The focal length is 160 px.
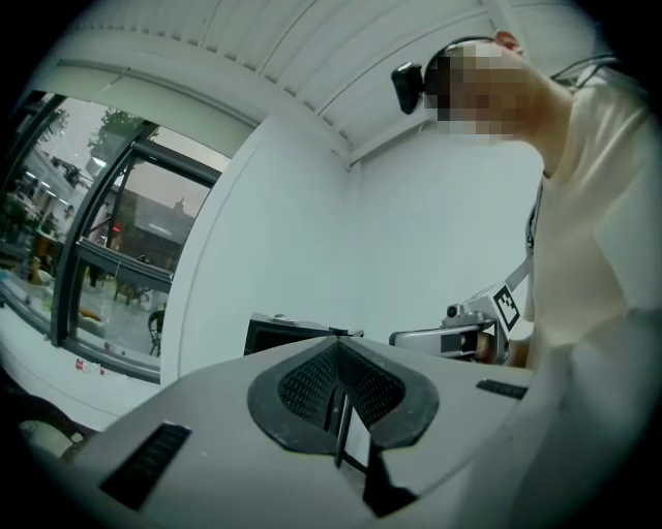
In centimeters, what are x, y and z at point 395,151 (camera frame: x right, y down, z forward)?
(61.8, -109.0, 128.1)

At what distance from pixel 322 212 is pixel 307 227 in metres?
0.220

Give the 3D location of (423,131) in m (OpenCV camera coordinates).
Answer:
(0.880, -1.267, 1.119)

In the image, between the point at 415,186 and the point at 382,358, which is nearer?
the point at 382,358

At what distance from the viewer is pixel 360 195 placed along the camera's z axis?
4.552 ft

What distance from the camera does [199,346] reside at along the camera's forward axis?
1.951 feet

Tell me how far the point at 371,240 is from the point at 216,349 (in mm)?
1214

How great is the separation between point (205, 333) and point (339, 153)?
6.315 feet

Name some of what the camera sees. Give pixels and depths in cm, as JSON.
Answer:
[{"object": "fridge", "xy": [284, 334], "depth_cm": 52.4}]

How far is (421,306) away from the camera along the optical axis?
767mm

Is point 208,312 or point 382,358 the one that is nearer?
point 382,358

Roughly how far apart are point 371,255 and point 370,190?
0.653m

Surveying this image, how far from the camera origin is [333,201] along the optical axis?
4.504 feet

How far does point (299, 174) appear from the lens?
1164 millimetres

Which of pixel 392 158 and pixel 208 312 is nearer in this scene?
pixel 208 312

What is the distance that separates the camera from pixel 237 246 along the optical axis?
2.671ft

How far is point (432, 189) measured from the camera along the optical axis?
924 millimetres

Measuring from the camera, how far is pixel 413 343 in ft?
0.462
